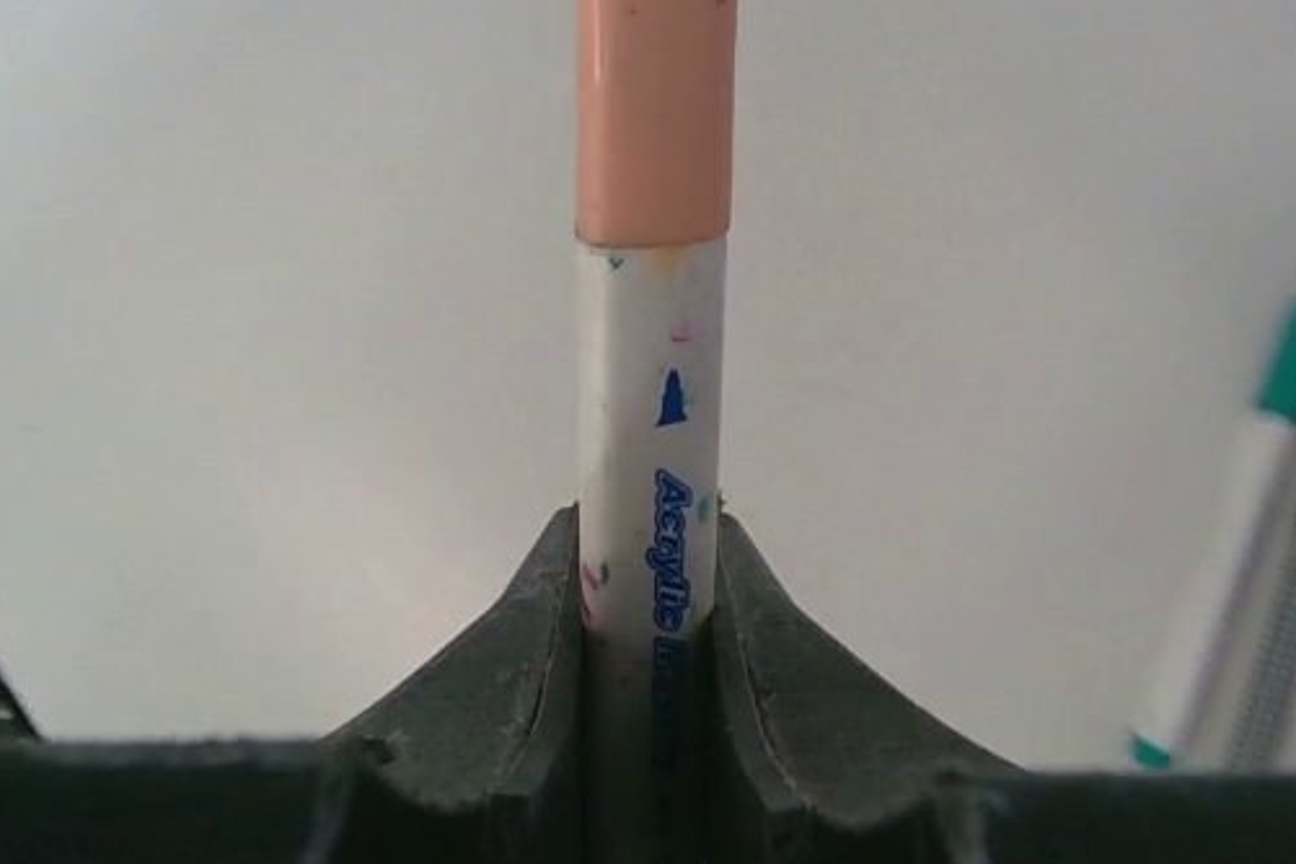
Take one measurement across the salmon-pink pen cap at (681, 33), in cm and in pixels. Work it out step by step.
Physical size: about 1.2 cm
Endpoints: (581, 33), (736, 34)
Size in the image = sqrt((736 - 581)^2 + (34 - 33)^2) = 155 px
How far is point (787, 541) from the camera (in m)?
0.31
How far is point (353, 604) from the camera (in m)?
0.36
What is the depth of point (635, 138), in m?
0.09
